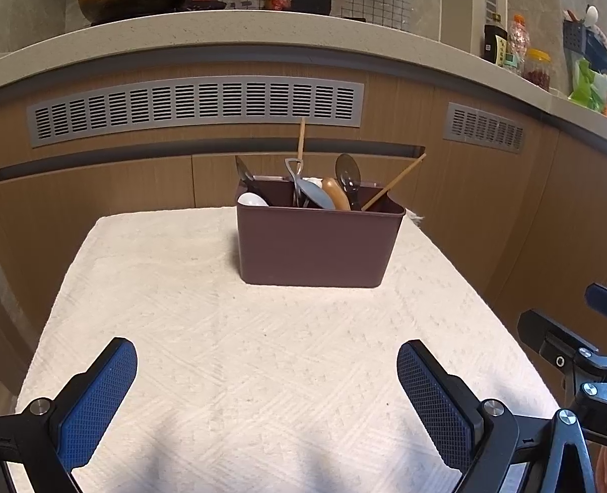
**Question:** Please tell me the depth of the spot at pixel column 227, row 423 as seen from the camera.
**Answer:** Close to 21.7 cm.

